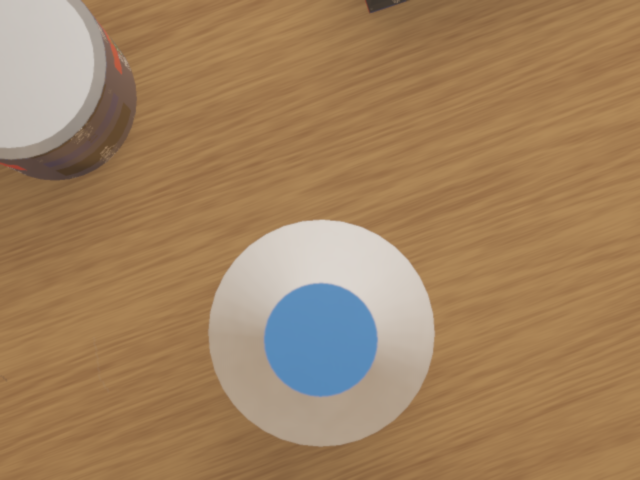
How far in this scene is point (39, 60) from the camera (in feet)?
1.995

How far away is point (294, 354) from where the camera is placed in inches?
16.24

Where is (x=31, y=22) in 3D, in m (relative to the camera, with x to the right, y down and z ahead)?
(-0.112, -0.084, 0.609)

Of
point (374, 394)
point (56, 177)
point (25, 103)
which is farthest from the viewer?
point (56, 177)

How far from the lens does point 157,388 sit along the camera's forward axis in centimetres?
71.2

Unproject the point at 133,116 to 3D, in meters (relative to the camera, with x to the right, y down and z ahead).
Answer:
(-0.084, -0.056, 0.709)

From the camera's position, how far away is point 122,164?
71.7 cm

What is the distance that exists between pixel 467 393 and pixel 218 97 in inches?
6.94

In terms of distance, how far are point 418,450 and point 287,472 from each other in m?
0.060

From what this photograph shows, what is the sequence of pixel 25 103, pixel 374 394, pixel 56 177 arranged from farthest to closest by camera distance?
pixel 56 177 > pixel 25 103 > pixel 374 394

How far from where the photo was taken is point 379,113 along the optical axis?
71.7 centimetres

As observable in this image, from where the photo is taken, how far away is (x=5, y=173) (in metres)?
0.717

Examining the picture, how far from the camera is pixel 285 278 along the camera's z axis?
488 mm

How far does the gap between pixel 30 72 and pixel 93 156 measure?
0.253ft

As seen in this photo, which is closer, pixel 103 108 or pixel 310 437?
pixel 310 437

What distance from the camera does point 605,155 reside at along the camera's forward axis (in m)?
0.716

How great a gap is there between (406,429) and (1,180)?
0.217m

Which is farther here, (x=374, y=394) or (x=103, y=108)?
(x=103, y=108)

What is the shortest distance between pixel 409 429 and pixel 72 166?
19.2cm

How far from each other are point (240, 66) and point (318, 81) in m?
0.036

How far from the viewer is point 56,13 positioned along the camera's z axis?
60.9 cm

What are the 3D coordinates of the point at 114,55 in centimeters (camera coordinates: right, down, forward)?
(-8.5, -7.6, 64.6)
